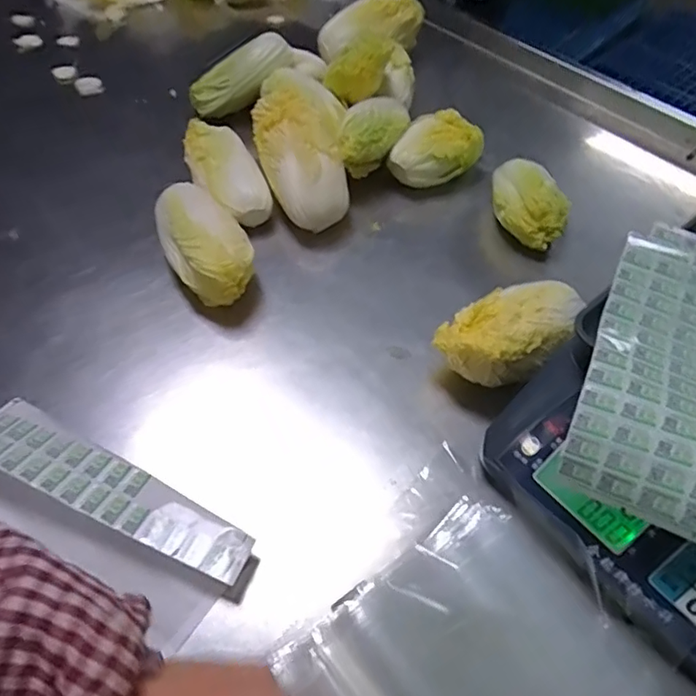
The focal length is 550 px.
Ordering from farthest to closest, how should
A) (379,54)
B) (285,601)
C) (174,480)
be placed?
1. (379,54)
2. (174,480)
3. (285,601)

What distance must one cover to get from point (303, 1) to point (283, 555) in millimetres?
1095

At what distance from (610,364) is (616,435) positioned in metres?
0.06

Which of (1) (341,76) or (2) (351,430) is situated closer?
(2) (351,430)

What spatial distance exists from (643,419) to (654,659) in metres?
0.19

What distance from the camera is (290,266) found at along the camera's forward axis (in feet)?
2.24

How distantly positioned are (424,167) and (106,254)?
0.43 metres

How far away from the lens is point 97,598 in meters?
0.31

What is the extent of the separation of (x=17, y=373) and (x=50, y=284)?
0.15 m

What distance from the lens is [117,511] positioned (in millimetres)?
464

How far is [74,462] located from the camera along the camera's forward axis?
1.595 feet

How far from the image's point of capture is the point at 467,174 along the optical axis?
81.4cm

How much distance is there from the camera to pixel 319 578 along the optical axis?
48.0cm

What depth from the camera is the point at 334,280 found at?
67.0 cm

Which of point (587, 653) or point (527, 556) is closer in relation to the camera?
point (587, 653)

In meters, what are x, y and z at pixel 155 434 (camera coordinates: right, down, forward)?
(-0.196, 0.088, 0.561)

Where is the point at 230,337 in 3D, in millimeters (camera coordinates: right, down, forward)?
(-134, -12, 622)

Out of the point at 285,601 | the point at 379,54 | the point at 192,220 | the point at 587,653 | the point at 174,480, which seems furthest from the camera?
the point at 379,54

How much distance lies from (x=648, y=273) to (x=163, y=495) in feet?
1.55

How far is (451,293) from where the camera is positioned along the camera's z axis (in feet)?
2.13

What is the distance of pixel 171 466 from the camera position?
54.6cm

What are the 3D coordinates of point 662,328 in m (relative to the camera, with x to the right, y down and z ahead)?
(0.266, -0.016, 0.465)

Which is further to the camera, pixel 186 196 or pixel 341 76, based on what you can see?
pixel 341 76
